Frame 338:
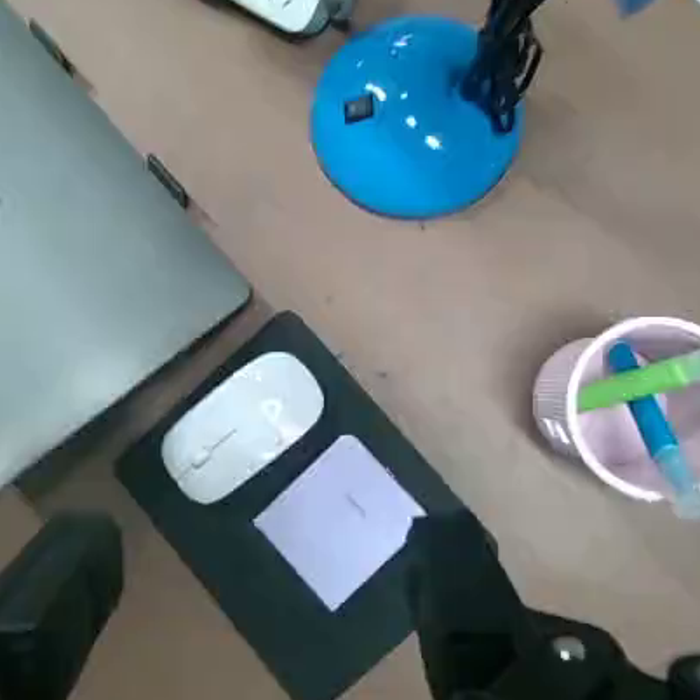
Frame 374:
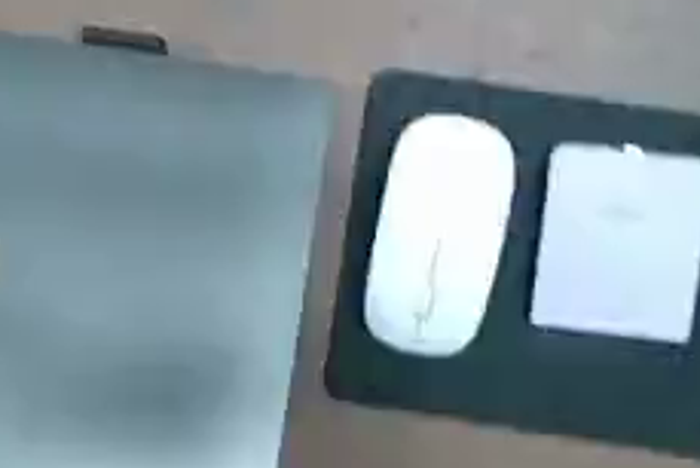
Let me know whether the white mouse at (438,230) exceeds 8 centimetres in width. No.
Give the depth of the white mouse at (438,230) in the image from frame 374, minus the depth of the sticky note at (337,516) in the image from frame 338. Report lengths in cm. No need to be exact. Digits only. 11
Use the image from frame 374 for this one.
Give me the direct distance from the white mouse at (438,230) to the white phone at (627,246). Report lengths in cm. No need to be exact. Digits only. 9
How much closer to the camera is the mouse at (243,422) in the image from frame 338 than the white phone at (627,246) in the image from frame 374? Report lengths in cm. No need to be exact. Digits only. 14
